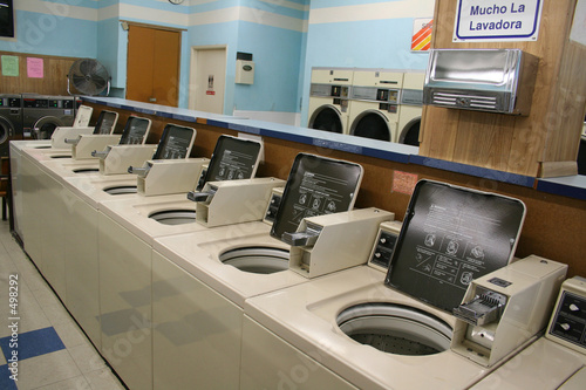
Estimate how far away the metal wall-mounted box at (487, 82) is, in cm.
141.5
